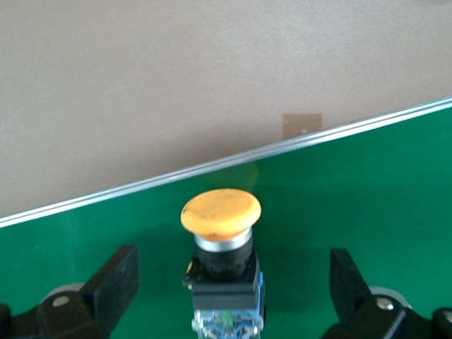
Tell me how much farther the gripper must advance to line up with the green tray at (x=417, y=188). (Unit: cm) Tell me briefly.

Around 1.4 centimeters to go.

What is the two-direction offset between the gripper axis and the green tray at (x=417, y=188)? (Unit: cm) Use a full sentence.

The gripper should go 9.7 centimeters to the right and 3.0 centimeters up.

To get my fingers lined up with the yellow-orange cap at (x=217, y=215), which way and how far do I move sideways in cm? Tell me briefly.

It's 0.8 centimeters to the left.

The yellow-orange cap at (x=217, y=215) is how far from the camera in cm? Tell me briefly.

15.4 centimeters, roughly.

